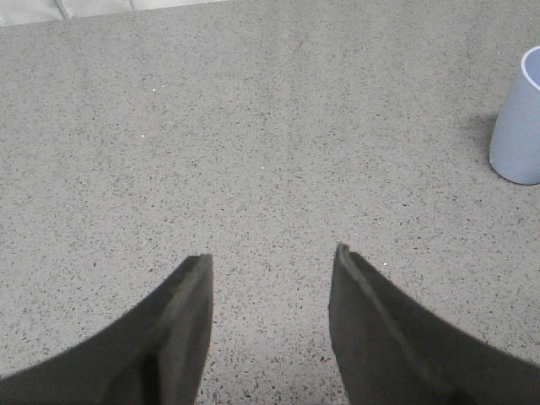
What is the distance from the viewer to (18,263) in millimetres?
352

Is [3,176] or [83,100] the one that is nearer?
[3,176]

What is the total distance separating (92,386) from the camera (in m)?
0.060

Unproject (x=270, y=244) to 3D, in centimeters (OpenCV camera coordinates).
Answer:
(0.0, 5.2, 35.4)

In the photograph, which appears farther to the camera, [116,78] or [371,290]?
[116,78]

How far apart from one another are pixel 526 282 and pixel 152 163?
345mm

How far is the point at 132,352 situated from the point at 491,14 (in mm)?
635

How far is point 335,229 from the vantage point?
1.183ft

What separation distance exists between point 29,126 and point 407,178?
0.401m

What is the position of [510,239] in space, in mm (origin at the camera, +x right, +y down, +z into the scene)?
(200, 46, 349)

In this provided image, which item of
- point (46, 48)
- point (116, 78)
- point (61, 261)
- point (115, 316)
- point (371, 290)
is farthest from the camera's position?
point (46, 48)

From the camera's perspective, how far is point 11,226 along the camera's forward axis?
375 millimetres

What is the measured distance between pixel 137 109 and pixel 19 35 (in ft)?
0.806

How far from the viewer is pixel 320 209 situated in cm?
37.4

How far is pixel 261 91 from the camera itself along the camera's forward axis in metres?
0.478

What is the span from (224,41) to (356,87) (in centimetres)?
18.6

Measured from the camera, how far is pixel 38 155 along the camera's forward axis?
0.428m

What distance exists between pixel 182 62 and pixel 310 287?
12.99 inches

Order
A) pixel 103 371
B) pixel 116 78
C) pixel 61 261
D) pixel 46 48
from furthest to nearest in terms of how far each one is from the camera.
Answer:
1. pixel 46 48
2. pixel 116 78
3. pixel 61 261
4. pixel 103 371

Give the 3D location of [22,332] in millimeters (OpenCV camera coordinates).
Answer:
(-188, 113, 315)

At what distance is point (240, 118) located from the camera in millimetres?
452

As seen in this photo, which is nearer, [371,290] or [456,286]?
[371,290]

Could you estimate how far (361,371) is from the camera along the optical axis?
0.092 m
